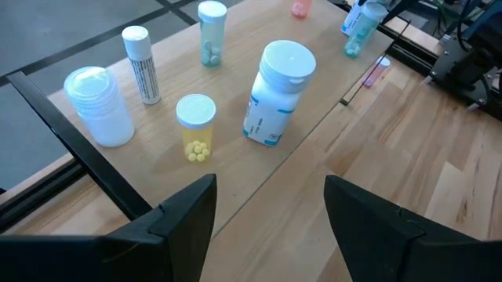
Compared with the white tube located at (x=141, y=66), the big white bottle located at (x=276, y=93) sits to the right in the photo.
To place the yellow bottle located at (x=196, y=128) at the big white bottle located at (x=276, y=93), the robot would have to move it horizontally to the right in the image.
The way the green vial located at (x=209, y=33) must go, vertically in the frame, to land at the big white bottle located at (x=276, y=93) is down.
